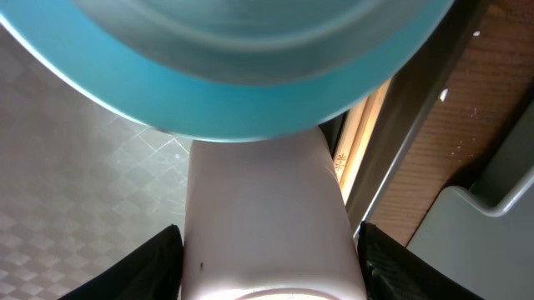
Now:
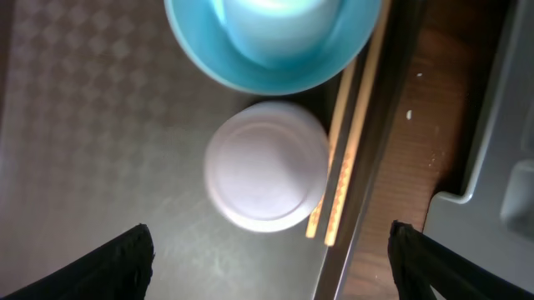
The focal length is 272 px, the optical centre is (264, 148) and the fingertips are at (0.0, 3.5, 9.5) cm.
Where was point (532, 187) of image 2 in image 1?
out of view
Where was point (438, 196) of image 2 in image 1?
[452, 189]
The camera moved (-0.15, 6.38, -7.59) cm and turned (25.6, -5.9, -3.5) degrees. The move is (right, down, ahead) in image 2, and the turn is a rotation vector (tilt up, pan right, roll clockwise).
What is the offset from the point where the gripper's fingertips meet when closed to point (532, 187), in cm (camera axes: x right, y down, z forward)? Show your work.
In image 1: out of view, so can't triangulate
Depth ≈ 14.3 cm
Right of the camera ≈ 14.3 cm
Down from the camera ≈ 2.0 cm
From the fingertips = (right, down, depth) - fingertips = (14.3, 2.0, 14.3) - (0.0, 3.5, 9.5) = (14.3, -1.5, 4.8) cm
If I closed now, would that point be between the fingertips? no
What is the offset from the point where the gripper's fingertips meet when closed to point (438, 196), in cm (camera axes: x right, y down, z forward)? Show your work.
In image 1: (452, 189)
Lens distortion: small
With the camera's turn undone = (452, 189) rotated by (-25.6, 5.9, 3.5) degrees = (538, 363)
Disparity in y = 363 - 196 = 167 px
Pixels from centre = 363 - 148 = 215 px
Depth = (focal length · move down - pixels from centre · move ahead) / disparity = (272 · 6.38 - 215 · (-7.59)) / 167 = (1735.36 - (-1631.85)) / 167 = 3367.21 / 167 = 20.2 cm
Right of the camera ≈ 13.1 cm
Down from the camera ≈ 3.6 cm
From the fingertips = (right, down, depth) - fingertips = (13.1, 3.6, 20.2) - (0.0, 3.5, 9.5) = (13.1, 0.1, 10.7) cm
If I closed now, would that point be between the fingertips? no
